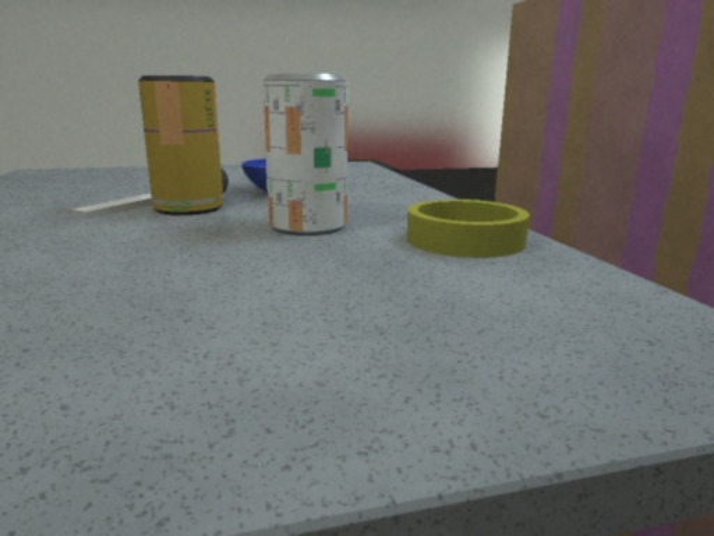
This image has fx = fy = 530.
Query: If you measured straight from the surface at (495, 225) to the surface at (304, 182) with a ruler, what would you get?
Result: Approx. 5.8 inches
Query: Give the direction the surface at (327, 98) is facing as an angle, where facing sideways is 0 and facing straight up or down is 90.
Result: Approx. 0 deg
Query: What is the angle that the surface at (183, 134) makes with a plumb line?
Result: Approx. 0 deg
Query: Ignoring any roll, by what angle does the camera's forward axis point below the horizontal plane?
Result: Approx. 18 deg
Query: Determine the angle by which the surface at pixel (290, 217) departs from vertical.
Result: Approx. 0 deg
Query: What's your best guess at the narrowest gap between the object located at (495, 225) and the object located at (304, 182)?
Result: Approx. 2.1 inches
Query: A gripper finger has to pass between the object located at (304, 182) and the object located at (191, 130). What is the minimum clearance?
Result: Approx. 2.9 inches
